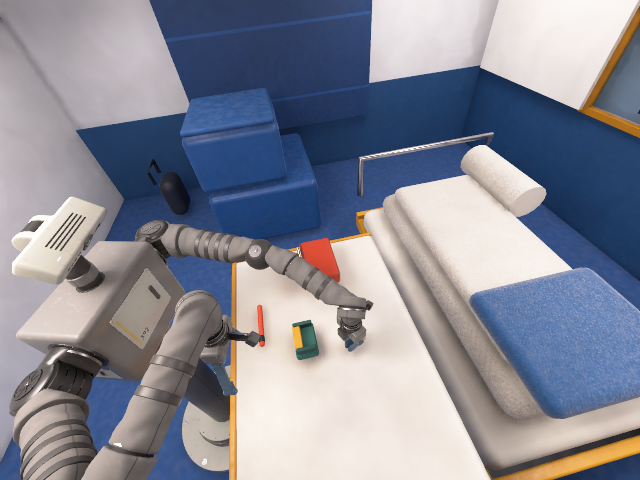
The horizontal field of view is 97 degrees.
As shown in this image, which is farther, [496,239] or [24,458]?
[496,239]

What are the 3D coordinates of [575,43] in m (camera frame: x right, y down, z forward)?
(1.891, -1.455, 2.104)

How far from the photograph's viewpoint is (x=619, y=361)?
1034mm

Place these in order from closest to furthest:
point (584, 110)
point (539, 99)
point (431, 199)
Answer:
point (431, 199) → point (584, 110) → point (539, 99)

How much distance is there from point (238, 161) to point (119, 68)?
1.584m

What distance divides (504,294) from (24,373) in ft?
9.330

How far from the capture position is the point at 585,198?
7.591 feet

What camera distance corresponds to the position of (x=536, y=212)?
2.646 meters

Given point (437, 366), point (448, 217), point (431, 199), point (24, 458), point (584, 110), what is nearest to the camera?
point (24, 458)

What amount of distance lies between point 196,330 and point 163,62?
2.997m

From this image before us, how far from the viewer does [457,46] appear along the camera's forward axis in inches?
119.25

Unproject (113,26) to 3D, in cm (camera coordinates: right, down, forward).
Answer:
(-172.1, -177.9, 236.8)

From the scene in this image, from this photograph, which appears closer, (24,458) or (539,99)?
(24,458)

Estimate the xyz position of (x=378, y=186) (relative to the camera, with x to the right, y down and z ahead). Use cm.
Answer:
(64.5, -59.0, 313.2)

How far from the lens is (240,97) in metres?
2.344

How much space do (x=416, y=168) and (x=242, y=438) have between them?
3.156 m

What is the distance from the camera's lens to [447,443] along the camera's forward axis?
81.1cm

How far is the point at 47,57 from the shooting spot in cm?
241.6

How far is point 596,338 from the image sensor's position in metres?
1.098

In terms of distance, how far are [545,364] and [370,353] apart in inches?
25.81

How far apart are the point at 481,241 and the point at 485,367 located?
65.6cm

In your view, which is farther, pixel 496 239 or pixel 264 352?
pixel 496 239

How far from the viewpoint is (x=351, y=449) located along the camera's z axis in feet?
2.690
